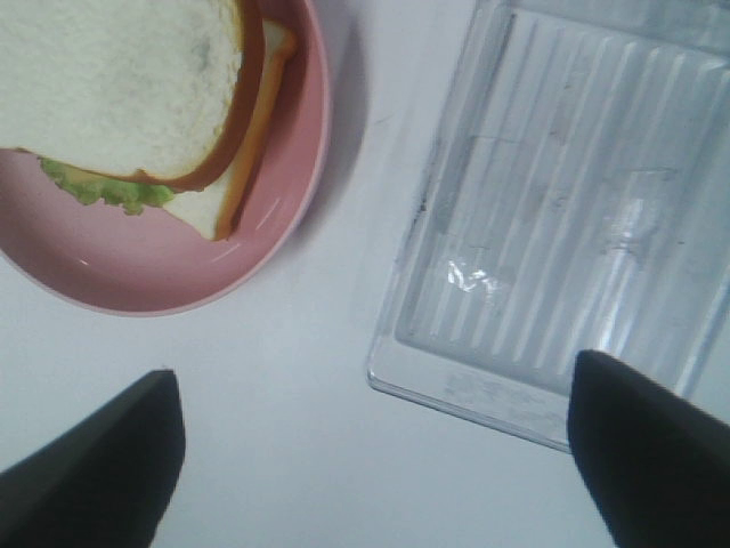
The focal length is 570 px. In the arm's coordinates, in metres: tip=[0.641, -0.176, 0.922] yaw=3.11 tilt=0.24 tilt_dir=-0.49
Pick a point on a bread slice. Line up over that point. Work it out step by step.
Bread slice: at (128, 90)
Where the gripper would land: (434, 229)
Offset right in the picture ≈ -0.128 m
Offset up in the picture ≈ 0.064 m
Picture right, in the arm's axes = (cos(yaw), sin(yaw)) = (cos(3.11), sin(3.11)) = (-1.000, 0.032)
Picture up, in the arm's axes = (-sin(yaw), cos(yaw)) = (-0.032, -1.000)
Move = offset right × picture right + offset up × picture up = -0.128 × (-1.000, 0.032) + 0.064 × (-0.032, -1.000) = (0.126, -0.068) m
Goal = tip + move = (0.641, -0.176) + (0.126, -0.068) = (0.767, -0.244) m
Length of the move = √(0.126² + (-0.068)²) = 0.143 m
Lined up already (within 0.02 m)? 0.143 ≥ 0.02, so no
